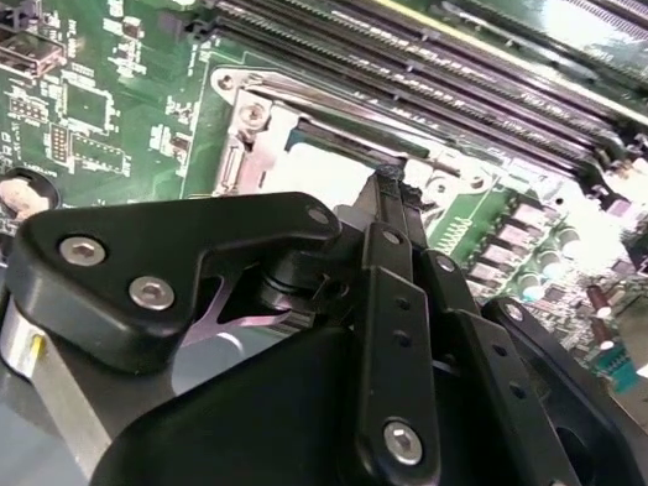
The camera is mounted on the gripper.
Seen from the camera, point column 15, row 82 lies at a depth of 7 in.
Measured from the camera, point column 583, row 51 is 6 in away.
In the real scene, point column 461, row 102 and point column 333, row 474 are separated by 5 in, point to point.
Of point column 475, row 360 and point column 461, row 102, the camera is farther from point column 461, row 102.
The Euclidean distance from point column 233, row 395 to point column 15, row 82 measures 6 in.
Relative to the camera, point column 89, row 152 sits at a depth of 7 in.
